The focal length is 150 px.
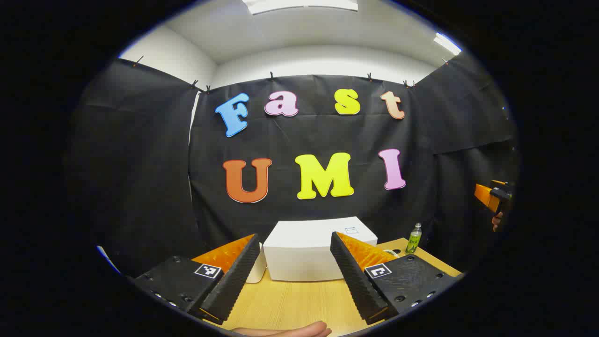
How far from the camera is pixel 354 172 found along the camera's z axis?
86.9cm

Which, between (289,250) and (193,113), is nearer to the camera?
(289,250)

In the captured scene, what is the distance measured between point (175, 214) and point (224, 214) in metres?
0.337

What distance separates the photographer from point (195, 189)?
804mm

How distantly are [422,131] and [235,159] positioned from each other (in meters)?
1.361

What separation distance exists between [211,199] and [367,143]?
1.071 meters

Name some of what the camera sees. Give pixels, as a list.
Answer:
- light wooden table [299, 299]

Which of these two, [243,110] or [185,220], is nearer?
[185,220]

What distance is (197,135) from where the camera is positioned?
2.772 feet

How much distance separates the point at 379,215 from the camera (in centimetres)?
82.0

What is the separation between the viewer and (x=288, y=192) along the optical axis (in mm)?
875

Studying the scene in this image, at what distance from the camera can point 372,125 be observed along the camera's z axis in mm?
874

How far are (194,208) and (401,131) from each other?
5.069 feet

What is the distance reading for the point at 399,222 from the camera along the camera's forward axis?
0.797 meters

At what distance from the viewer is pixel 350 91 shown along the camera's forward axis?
92.0cm

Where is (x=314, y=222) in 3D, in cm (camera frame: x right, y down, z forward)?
(8.4, 28.6, 70.0)

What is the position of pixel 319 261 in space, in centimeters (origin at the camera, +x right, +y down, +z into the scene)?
(7.6, 35.4, 42.4)
